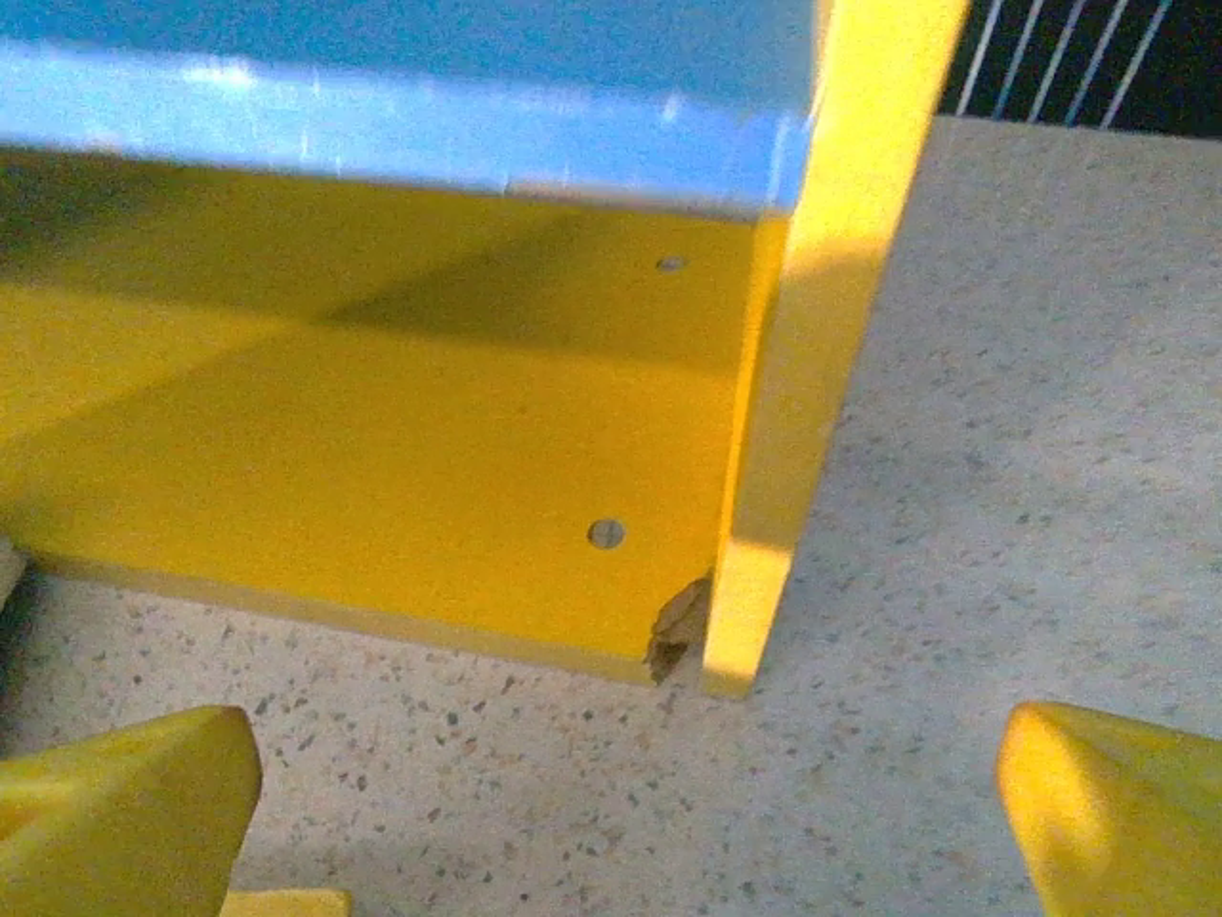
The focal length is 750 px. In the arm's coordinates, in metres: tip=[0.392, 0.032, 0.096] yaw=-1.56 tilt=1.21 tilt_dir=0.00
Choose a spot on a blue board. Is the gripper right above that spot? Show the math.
Blue board: pixel (384, 115)
Going straight down, the gripper lands at: (615, 909)
Offset right in the image ≈ -0.030 m
Offset up in the image ≈ 0.053 m
Image right, in the arm's axes = (cos(yaw), sin(yaw)) = (cos(-1.56), sin(-1.56)) = (0.011, -1.000)
Image up, in the arm's axes = (-sin(yaw), cos(yaw)) = (1.000, 0.011)
Move = offset right × image right + offset up × image up = -0.030 × (0.011, -1.000) + 0.053 × (1.000, 0.011) = (0.053, 0.031) m
Target = tip + move = (0.392, 0.032) + (0.053, 0.031) = (0.445, 0.063) m
Distance to move = √(0.053² + 0.031²) = 0.061 m
Lined up (within 0.02 m)? 0.061 ≥ 0.02, so no
